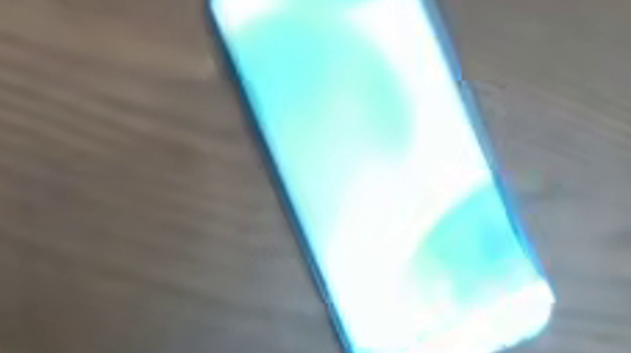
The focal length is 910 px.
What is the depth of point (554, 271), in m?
0.345
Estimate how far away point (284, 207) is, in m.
0.327
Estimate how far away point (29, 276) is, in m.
0.310
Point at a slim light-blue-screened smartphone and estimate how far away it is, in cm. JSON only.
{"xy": [426, 271], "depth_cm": 32.7}
